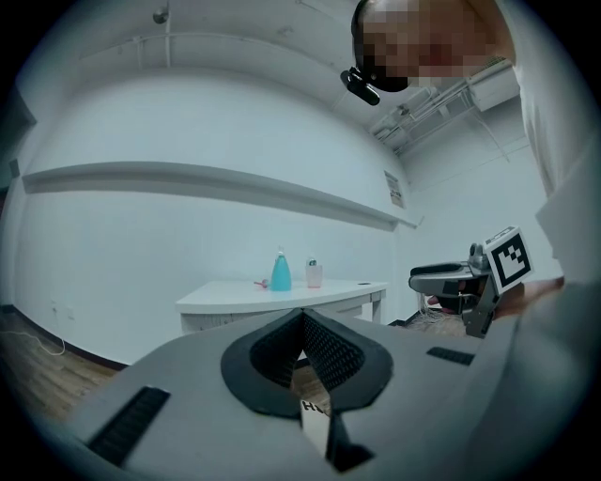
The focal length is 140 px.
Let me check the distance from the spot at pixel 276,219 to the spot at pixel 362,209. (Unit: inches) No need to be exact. About 38in
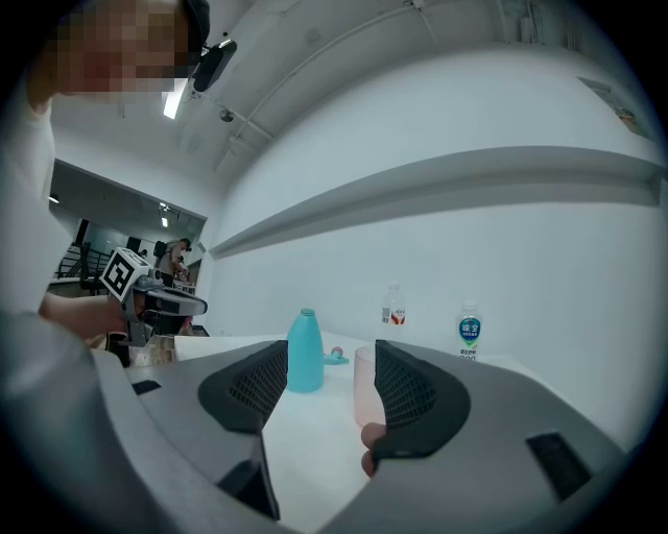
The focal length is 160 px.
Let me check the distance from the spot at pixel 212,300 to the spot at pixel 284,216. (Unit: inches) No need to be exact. About 75in
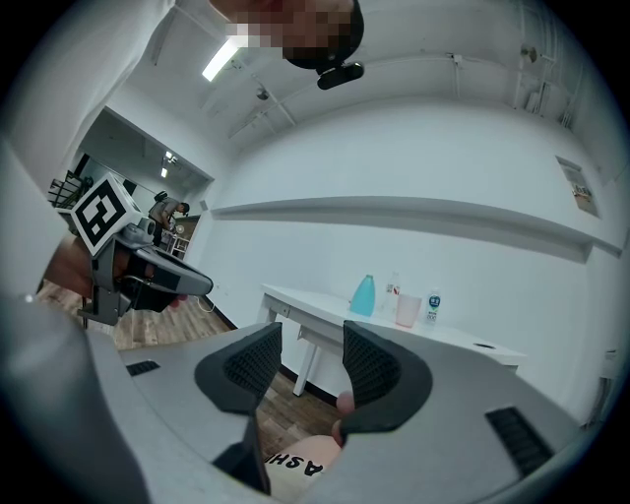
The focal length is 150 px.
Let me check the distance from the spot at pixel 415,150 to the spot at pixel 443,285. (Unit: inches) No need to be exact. About 39in
